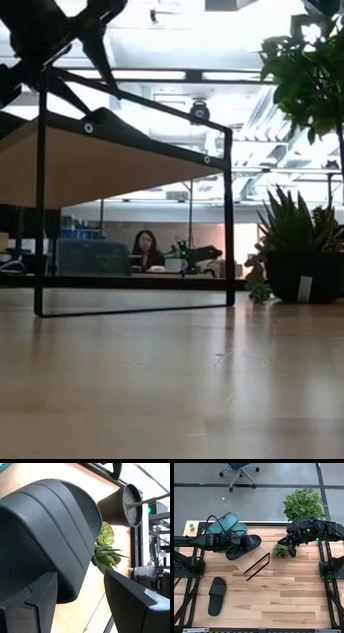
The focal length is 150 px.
How far are the gripper fingertips from the small succulent at pixel column 104, row 550? I need it in millimetres. Digits only.
252
